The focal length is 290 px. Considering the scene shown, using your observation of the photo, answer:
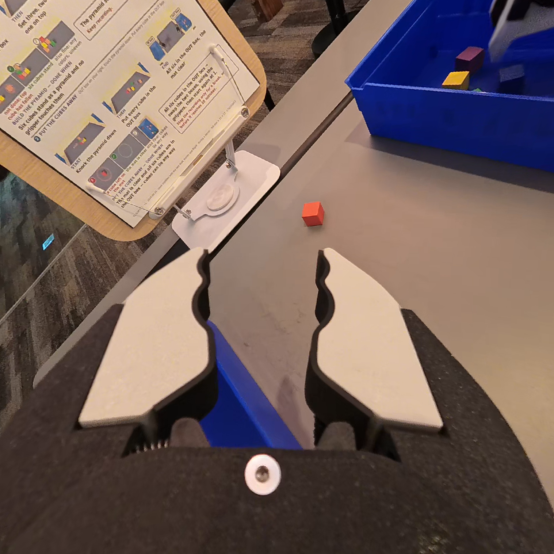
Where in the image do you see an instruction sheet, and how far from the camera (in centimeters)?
(86, 69), 33.9 centimeters

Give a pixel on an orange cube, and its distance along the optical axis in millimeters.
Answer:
[313,213], 432 millimeters

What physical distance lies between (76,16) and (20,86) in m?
0.104

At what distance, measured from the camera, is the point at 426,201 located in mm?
391

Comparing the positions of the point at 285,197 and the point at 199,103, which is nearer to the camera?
the point at 199,103

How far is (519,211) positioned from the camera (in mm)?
336

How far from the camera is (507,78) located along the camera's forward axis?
0.379m

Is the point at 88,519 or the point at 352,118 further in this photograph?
the point at 352,118

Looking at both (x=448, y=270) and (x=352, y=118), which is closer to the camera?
(x=448, y=270)

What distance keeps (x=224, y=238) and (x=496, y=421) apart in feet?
1.657

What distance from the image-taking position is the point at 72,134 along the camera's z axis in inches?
13.82

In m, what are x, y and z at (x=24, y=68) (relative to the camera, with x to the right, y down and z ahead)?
(-0.289, -0.239, 0.315)

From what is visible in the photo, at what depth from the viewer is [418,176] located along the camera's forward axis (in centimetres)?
41.1

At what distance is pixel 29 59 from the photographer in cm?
31.6

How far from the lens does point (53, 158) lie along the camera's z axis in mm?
351

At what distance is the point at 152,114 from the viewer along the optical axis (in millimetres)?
382

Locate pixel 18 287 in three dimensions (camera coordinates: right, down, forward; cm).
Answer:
(-241.6, 8.6, 264.9)

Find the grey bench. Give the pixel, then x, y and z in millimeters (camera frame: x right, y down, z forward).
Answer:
[447,297], at (185, 21, 332)

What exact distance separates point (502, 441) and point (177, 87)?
0.472 m

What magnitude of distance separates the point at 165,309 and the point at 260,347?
0.330 metres
